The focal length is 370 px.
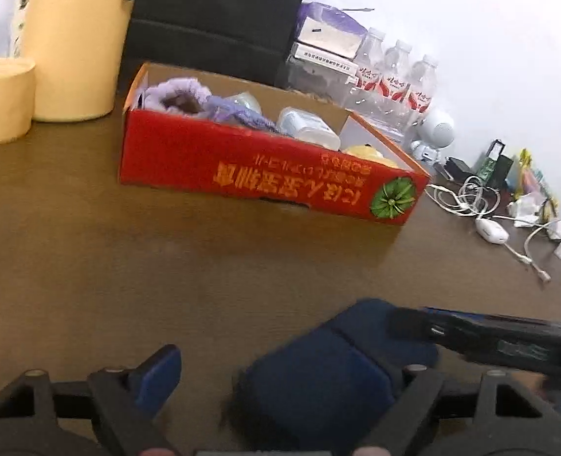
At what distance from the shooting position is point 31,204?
0.781 ft

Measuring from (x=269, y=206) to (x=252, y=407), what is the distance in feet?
0.700

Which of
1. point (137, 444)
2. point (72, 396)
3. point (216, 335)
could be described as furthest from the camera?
point (216, 335)

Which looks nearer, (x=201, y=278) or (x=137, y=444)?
(x=137, y=444)

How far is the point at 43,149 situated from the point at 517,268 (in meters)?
0.633

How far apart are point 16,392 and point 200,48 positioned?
53.0cm

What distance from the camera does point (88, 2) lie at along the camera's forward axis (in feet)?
0.996

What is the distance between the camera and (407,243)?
0.389 metres

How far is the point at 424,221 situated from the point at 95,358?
423mm

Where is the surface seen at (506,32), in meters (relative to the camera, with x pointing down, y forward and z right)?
(-0.441, 0.606, 0.495)

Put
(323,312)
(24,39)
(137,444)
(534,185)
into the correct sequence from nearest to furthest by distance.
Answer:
1. (137,444)
2. (323,312)
3. (24,39)
4. (534,185)

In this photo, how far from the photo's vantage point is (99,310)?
18.7 cm

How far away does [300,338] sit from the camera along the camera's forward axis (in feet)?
0.682

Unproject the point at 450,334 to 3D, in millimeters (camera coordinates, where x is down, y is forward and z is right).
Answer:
(56, 178, 93)

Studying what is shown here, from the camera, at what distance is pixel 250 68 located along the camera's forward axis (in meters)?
0.521

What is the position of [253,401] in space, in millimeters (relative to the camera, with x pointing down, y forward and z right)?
(83, 163, -13)

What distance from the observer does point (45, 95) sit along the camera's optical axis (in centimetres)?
33.8

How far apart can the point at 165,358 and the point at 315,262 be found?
19.3 centimetres

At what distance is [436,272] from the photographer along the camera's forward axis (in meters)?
0.360

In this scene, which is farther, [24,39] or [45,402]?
[24,39]

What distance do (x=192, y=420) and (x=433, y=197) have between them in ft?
1.737

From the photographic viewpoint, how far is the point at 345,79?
52.2 cm

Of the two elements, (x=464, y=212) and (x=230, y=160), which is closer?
(x=230, y=160)
